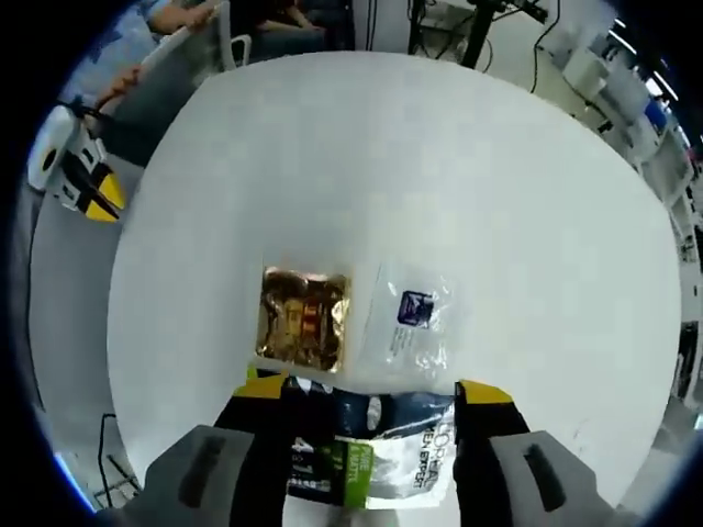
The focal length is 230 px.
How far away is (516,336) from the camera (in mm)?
148

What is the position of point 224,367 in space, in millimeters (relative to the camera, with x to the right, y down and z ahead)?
(-109, 70, 144)

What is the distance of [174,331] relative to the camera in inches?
5.83

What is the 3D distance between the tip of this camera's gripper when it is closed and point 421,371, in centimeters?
3.2

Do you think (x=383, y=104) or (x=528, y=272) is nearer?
(x=528, y=272)

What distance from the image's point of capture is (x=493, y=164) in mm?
173

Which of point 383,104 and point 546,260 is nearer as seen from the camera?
point 546,260

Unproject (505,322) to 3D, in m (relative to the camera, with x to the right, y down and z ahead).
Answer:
(0.104, 0.035, 0.150)

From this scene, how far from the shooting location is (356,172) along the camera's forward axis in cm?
16.9

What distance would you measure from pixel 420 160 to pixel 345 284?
0.386ft

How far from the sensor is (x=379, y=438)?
13.0 cm

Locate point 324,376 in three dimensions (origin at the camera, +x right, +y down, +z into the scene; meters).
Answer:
(-0.028, 0.067, 0.144)

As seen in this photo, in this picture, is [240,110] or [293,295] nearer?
[293,295]

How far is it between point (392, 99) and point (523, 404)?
12.10 inches

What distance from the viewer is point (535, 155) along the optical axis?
0.581ft

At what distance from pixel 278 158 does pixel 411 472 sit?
0.909 feet

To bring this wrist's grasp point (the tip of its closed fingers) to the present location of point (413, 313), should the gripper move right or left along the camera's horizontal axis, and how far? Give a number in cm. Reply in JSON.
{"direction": "right", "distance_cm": 2.0}

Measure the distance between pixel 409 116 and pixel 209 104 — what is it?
0.267 m

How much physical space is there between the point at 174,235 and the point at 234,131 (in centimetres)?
12.4

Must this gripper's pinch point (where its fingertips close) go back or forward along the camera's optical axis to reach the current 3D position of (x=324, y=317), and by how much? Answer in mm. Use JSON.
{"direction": "forward", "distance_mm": 22}

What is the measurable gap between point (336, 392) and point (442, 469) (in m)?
0.108

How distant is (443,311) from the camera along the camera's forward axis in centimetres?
15.1

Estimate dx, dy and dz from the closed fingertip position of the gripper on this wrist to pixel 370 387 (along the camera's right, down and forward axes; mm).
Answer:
(-9, 19, 15)

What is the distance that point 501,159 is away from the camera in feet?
0.571

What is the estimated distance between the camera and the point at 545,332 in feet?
0.484
